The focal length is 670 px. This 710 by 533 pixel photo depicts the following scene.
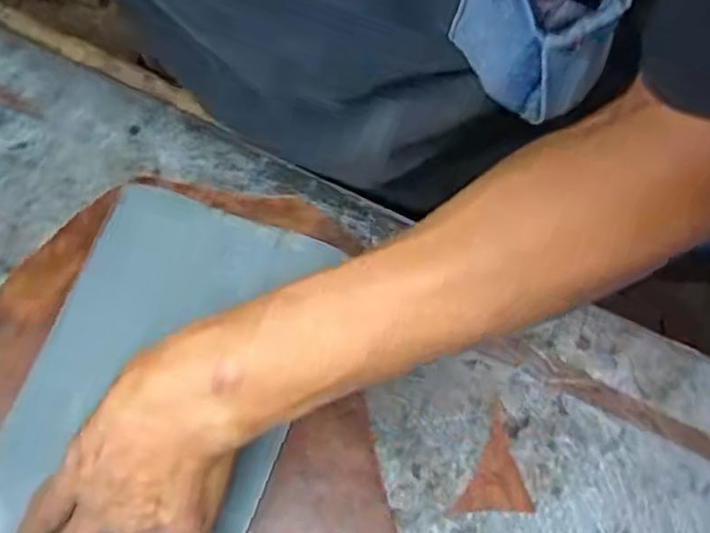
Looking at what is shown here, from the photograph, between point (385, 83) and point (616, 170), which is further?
point (385, 83)

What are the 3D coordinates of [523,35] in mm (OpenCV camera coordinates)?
(61, -84, 239)

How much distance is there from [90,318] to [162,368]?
0.528ft

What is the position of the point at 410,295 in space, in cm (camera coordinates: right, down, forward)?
(2.2, 1.1, 26.1)

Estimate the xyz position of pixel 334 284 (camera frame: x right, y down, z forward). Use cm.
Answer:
(-0.8, 0.7, 27.7)

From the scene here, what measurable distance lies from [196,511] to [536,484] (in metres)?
0.195

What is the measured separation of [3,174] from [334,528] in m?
0.313

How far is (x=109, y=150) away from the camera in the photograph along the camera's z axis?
0.463 meters

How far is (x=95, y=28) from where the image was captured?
1659 mm

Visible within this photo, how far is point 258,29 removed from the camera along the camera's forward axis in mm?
346

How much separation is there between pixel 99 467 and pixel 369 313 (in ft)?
0.478

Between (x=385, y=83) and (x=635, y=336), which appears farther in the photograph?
(x=635, y=336)

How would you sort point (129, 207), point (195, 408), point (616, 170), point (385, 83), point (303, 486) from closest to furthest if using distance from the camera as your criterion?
point (616, 170) → point (195, 408) → point (385, 83) → point (303, 486) → point (129, 207)

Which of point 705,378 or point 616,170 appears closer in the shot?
point 616,170

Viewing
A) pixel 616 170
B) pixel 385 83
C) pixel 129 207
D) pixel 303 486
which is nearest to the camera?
pixel 616 170

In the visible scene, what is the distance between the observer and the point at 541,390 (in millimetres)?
412

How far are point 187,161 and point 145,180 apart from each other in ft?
0.100

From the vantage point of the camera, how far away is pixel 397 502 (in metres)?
0.388

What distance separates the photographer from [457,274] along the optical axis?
25.5 cm

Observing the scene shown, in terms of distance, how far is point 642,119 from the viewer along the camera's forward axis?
9.62 inches

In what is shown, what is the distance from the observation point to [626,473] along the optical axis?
39.4 cm

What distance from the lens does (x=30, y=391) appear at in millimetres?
408

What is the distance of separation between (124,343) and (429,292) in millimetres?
238
